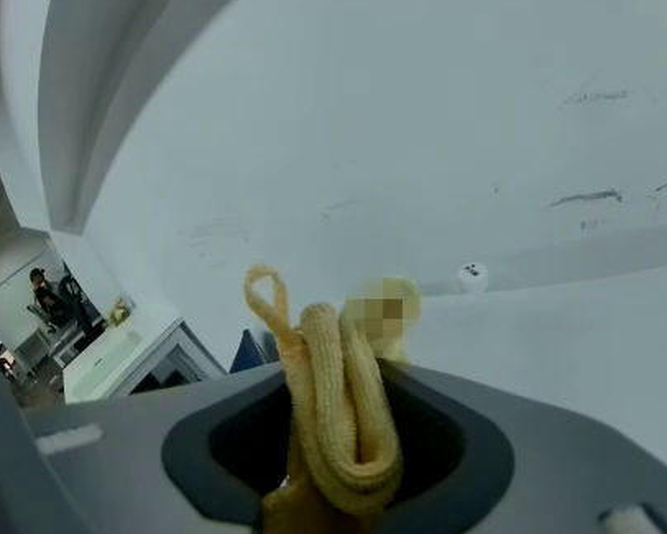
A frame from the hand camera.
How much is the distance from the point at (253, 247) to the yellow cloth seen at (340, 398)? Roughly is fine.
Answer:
roughly 16 inches
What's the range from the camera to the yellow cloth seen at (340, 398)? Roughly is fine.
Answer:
It's 3 inches away.
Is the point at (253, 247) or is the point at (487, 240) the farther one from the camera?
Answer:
Probably the point at (253, 247).
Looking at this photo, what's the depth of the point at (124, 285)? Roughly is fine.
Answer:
Roughly 51 inches.
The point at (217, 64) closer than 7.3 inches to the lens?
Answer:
no
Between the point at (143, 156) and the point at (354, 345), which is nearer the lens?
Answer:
I'd say the point at (354, 345).
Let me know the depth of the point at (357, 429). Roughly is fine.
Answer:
Approximately 3 inches.
